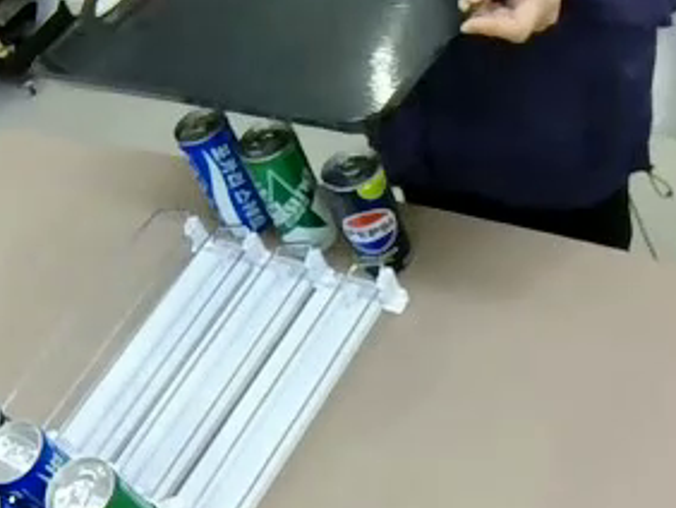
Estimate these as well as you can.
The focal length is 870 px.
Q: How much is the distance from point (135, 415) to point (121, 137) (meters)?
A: It's about 1.929 m.
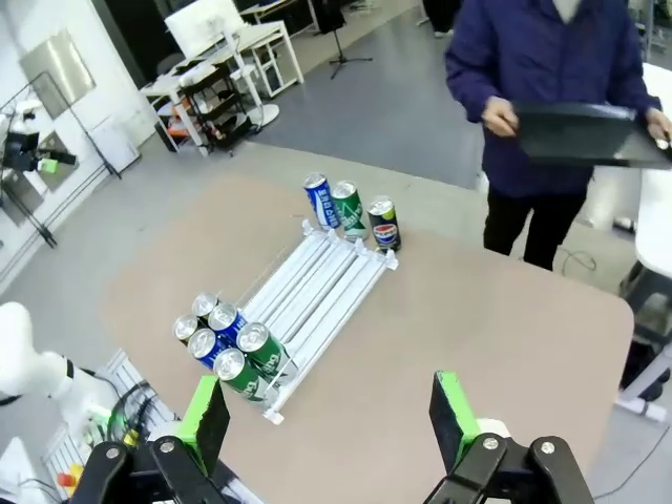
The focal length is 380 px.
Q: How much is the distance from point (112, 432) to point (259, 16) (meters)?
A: It's about 4.370 m.
